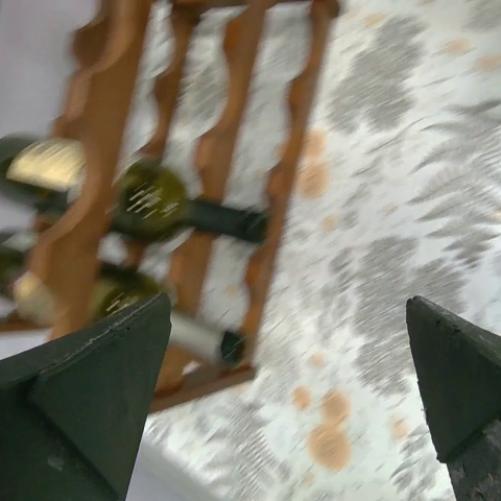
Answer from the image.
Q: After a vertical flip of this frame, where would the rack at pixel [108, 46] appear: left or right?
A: Left
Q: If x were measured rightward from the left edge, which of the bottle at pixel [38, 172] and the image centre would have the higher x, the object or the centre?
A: The centre
